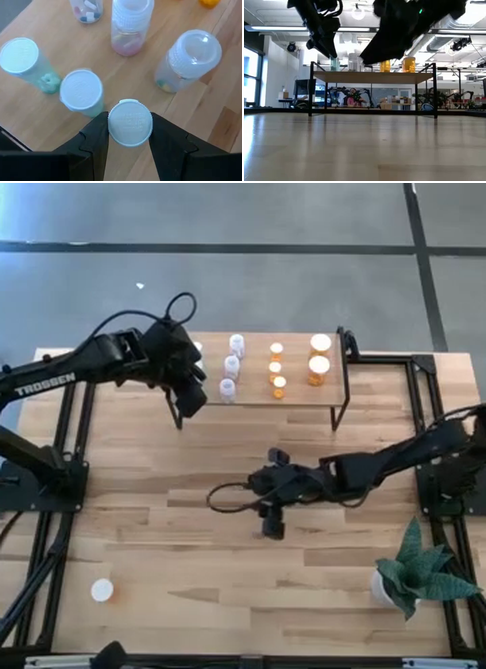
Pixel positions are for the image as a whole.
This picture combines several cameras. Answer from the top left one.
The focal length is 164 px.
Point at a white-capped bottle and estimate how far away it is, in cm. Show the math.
Location: (129, 122)
Opposite edges: (130, 99), (130, 147)
Span in pixels = 147 - 99 = 48 px
Actual span ≈ 2.6 cm
Distance from the camera = focal length × actual span / span in pixels = 164 × 2.6 / 48 = 8.9 cm
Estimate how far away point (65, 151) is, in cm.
5.8
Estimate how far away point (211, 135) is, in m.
0.298
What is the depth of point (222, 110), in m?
0.310
